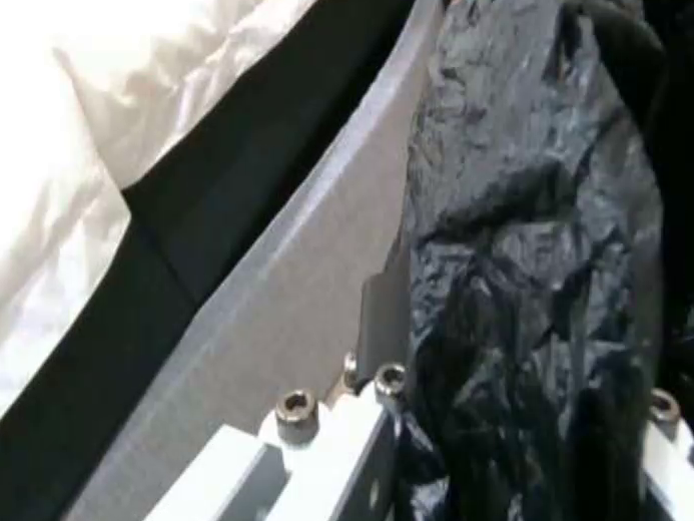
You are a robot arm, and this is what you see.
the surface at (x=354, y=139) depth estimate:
68cm.
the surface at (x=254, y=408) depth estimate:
57cm.
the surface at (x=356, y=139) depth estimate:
68cm.
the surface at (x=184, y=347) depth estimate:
52cm.
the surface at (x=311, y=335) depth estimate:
62cm.
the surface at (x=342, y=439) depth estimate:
9cm.
